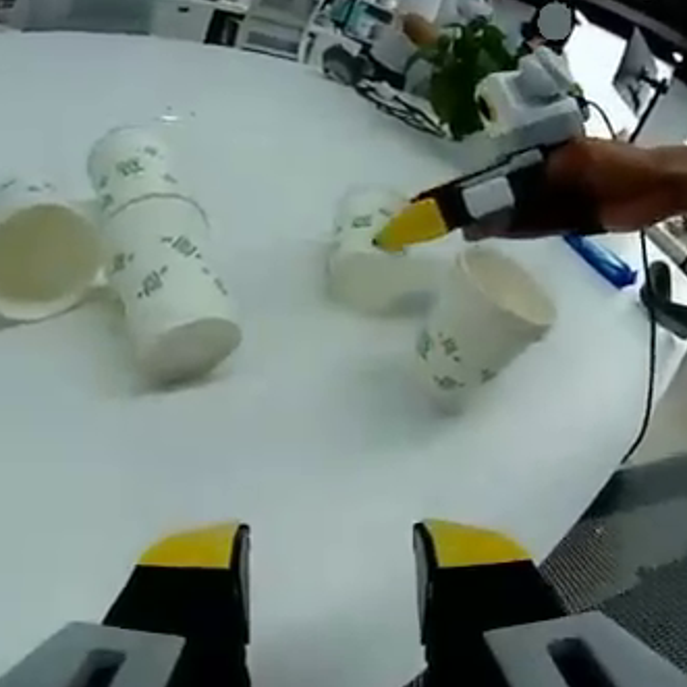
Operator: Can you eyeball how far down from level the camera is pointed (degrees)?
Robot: 40°
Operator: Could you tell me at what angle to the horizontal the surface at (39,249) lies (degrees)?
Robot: 85°
